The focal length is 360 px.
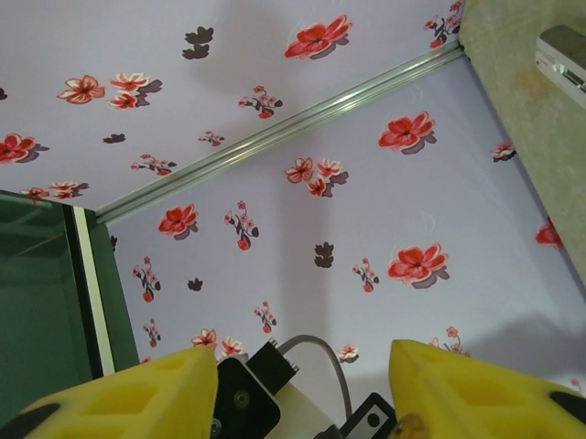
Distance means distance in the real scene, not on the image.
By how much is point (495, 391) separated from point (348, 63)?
70.1cm

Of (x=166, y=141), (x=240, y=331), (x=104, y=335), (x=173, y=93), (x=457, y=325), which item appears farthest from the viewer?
(x=104, y=335)

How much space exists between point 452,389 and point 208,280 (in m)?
0.837

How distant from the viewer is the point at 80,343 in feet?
7.706

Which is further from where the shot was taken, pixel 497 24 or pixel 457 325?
pixel 457 325

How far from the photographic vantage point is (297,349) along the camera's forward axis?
2.539 ft

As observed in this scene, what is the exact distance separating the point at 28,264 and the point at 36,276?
90mm

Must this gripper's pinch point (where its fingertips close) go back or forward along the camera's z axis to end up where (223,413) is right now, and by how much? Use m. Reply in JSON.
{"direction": "forward", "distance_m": 0.078}

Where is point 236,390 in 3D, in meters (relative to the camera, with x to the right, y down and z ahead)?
(-0.029, 0.084, 0.174)

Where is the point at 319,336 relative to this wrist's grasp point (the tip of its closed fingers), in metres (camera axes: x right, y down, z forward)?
(0.049, 0.212, 0.669)

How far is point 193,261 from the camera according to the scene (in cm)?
88.0

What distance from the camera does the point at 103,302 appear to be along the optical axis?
85.15 inches

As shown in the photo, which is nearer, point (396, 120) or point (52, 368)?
point (396, 120)

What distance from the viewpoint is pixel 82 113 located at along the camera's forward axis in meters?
0.591

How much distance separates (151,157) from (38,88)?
0.947ft

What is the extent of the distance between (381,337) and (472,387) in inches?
27.40

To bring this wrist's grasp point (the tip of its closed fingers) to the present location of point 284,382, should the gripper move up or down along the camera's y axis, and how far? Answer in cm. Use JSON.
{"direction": "down", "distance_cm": 4.7}

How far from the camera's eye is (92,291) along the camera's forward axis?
2.139 metres

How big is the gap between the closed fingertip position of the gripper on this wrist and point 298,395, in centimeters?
10.8

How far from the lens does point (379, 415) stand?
172mm

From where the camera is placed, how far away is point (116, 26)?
45.7cm

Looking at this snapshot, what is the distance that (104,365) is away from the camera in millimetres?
2047

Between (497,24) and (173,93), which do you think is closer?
(497,24)

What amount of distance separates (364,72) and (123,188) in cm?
63.3

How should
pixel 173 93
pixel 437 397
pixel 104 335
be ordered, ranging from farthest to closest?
pixel 104 335 → pixel 173 93 → pixel 437 397

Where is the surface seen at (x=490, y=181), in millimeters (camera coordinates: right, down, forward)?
(380, -76, 692)

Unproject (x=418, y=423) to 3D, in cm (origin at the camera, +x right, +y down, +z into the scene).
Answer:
(2.5, 4.2, 7.3)
